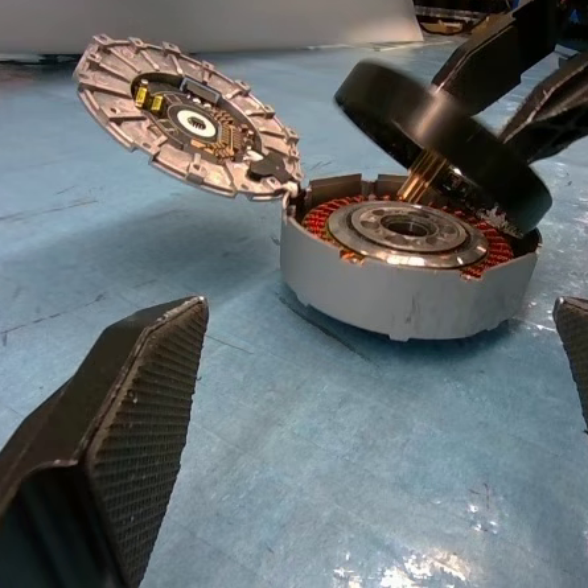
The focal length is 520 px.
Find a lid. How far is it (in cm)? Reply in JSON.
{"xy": [160, 99], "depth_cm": 19.4}
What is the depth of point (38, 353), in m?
0.16
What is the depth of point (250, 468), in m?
0.13
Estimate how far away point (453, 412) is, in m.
0.15
